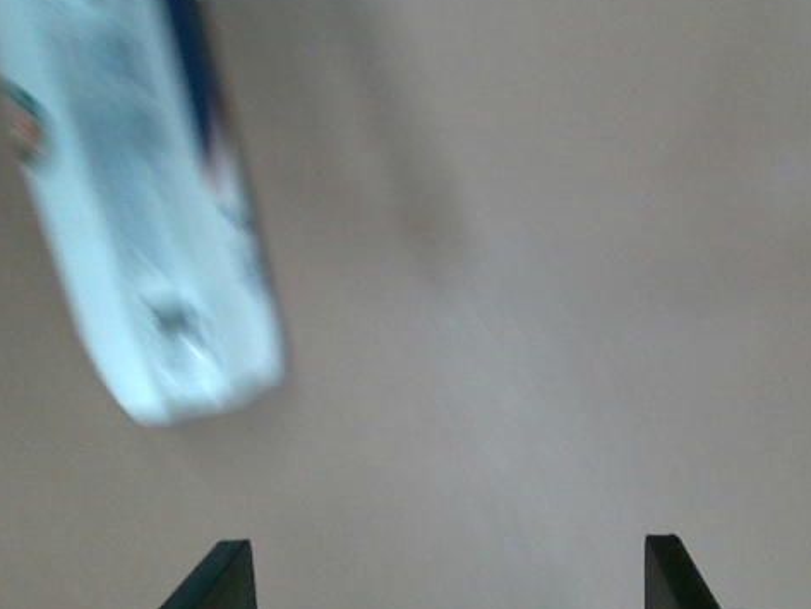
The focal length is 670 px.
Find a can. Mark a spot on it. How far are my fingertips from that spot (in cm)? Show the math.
Where the fingertips would meet: pixel (451, 548), depth ≈ 16.4 cm
Can: pixel (122, 168), depth ≈ 24.4 cm
Forward = object depth − fingertip depth = 24.4 − 16.4 = 8.0 cm
Right of the fingertips ≈ -12.7 cm
Down from the fingertips ≈ -11.1 cm
Distance = √(forward² + right² + down²) = √(8.0² + (-12.7)² + (-11.1)²) = 18.7 cm
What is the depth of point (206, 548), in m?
0.34
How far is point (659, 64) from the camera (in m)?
0.33
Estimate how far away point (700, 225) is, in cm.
34.9
